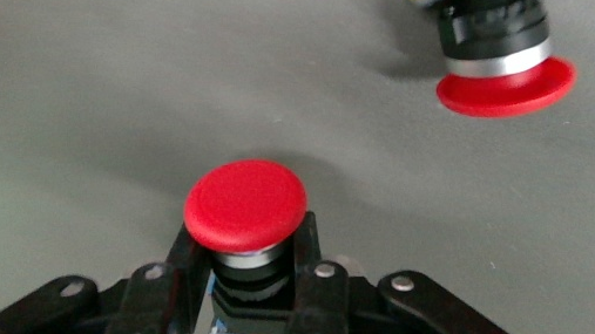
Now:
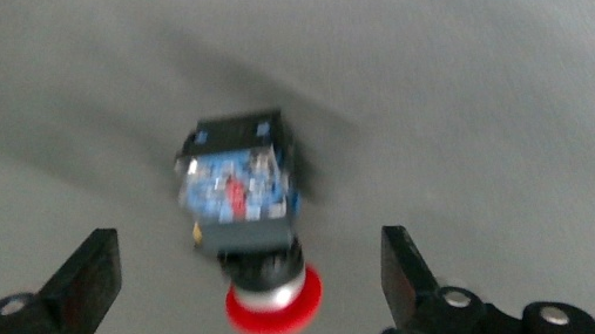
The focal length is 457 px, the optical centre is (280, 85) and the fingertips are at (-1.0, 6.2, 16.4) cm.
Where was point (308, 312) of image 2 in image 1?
[552, 89]
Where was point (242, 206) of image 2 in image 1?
out of view
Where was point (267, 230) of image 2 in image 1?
out of view
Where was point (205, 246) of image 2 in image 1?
out of view
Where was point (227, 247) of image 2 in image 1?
out of view
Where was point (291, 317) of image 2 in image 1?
[531, 92]
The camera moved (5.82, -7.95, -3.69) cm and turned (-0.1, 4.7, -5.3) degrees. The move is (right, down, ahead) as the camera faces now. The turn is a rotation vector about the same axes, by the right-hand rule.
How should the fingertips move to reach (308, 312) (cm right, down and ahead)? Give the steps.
Same point in image 1: (552, 89)
Lens distortion: small
Without the rotation = (552, 89) rotated by (0.1, -4.7, 5.3) degrees = (502, 110)
Shift in y = 110 - 312 = -202 px
Pixels from centre = 110 - 85 = 25 px
Depth = (focal length · move down - pixels from centre · move ahead) / shift = (457 · (-7.95) - 25 · (-3.69)) / (-202) = (-3633.15 - (-92.25)) / (-202) = -3540.9 / (-202) = 17.5 cm
Right of the camera = (x - centre x) · depth / focal length = (308 - 280) · 17.5 / 457 = 1.1 cm
Down from the camera = (y - centre y) · depth / focal length = (312 - 85) · 17.5 / 457 = 8.7 cm
Offset = (right, down, depth) - fingertips = (1.1, 8.7, 17.5) - (-1.0, 6.2, 16.4) = (2.1, 2.5, 1.1) cm
If I closed now, would that point be between the fingertips? no
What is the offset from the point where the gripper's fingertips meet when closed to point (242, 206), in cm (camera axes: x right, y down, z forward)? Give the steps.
Same point in image 1: out of view, so can't triangulate
Estimated depth ≈ 15.1 cm
Right of the camera = (x - centre x) · depth / focal length = (242 - 280) · 15.1 / 457 = -1.3 cm
Down from the camera = (y - centre y) · depth / focal length = (206 - 85) · 15.1 / 457 = 4.0 cm
Offset = (right, down, depth) - fingertips = (-1.3, 4.0, 15.1) - (-1.0, 6.2, 16.4) = (-0.3, -2.2, -1.3) cm
If I closed now, would that point be between the fingertips? no
